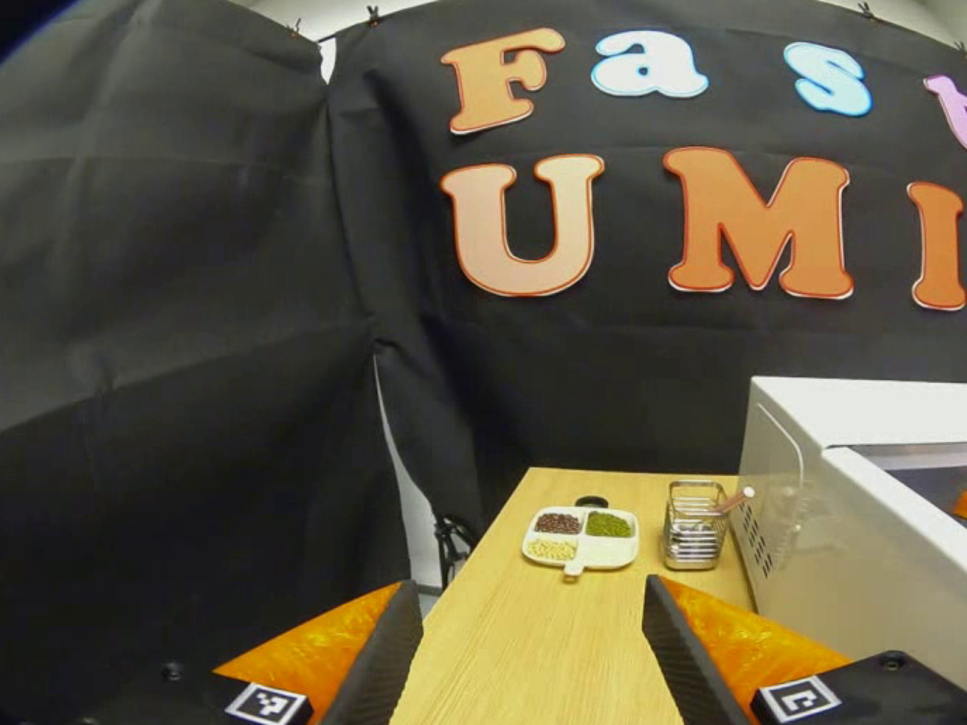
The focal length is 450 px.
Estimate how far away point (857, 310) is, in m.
0.68
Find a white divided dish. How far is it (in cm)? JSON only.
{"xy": [600, 553], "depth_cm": 56.8}
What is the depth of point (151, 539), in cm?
45.4
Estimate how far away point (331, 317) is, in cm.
90.8
